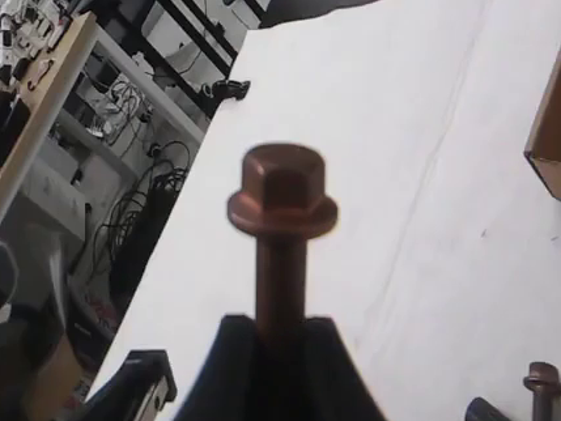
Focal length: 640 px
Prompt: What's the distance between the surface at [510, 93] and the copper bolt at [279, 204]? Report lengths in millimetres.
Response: 367 millimeters.

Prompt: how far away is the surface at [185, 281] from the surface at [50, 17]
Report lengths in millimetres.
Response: 982 millimeters.

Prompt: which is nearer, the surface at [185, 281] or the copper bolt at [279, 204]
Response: The copper bolt at [279, 204].

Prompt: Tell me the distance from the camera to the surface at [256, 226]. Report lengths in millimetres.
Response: 95 millimeters.

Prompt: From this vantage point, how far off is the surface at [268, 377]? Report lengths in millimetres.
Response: 104 millimeters.

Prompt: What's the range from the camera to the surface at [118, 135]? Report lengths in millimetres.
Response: 1825 millimeters.

